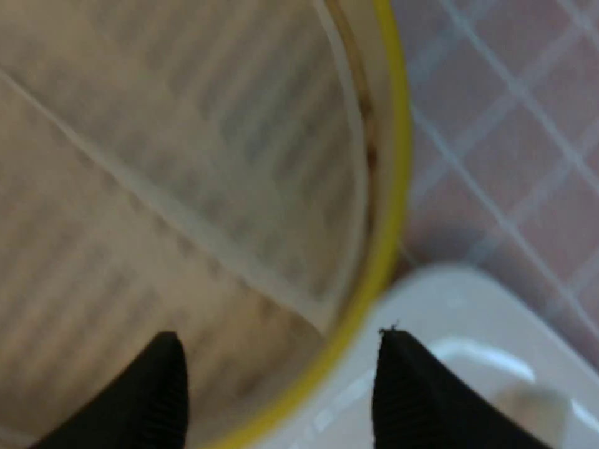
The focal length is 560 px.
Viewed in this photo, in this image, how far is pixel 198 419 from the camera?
21.7 cm

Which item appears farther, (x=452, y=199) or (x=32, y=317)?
(x=452, y=199)

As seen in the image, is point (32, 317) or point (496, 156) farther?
point (496, 156)

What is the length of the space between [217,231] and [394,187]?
0.253ft

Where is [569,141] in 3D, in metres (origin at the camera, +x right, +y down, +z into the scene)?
(0.134, -0.041, 0.289)

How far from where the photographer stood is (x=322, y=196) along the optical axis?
240 mm

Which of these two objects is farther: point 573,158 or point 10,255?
point 573,158

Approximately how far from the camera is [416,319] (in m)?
0.24

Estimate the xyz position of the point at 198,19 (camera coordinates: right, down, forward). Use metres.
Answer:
(-0.044, -0.089, 0.244)

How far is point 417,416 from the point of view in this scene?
91 mm

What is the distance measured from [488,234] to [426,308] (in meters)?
0.06

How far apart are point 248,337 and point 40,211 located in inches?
3.96

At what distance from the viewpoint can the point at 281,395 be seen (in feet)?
0.65

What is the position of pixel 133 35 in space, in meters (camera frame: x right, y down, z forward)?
(-0.070, -0.080, 0.237)

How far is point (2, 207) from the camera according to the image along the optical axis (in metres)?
0.23

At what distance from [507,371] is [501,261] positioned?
0.05 metres

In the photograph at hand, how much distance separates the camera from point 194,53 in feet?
0.79

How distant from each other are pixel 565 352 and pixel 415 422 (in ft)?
0.60

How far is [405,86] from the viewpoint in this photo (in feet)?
0.69

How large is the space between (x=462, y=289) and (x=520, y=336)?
0.106ft

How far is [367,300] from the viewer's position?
8.24 inches
